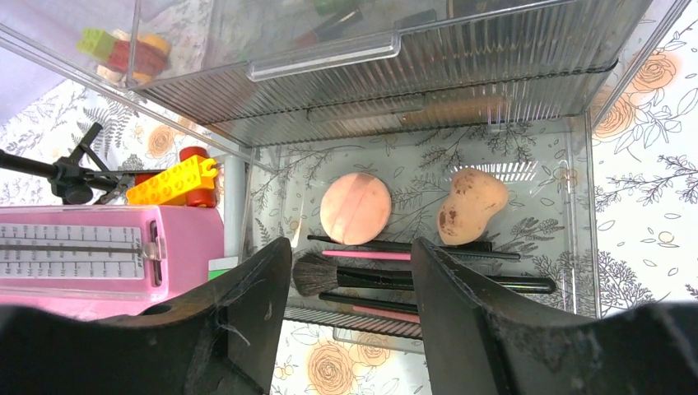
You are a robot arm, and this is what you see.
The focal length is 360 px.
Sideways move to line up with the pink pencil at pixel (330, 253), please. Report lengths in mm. 17 millimetres to the left.
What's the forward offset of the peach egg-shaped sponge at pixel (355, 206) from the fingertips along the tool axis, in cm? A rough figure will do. The peach egg-shaped sponge at pixel (355, 206): 10 centimetres.
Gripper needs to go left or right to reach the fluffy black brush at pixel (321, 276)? I'd say left.
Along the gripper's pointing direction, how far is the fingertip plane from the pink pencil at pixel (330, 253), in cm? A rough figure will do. 7 centimetres ahead.
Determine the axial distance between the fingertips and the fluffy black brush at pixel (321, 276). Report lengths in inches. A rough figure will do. 2 inches in the pointing direction.
